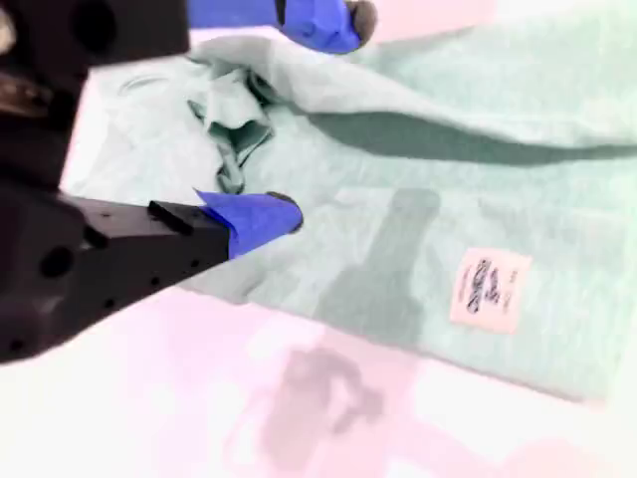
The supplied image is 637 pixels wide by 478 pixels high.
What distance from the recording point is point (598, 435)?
0.10 m

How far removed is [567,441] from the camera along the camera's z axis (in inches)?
4.07
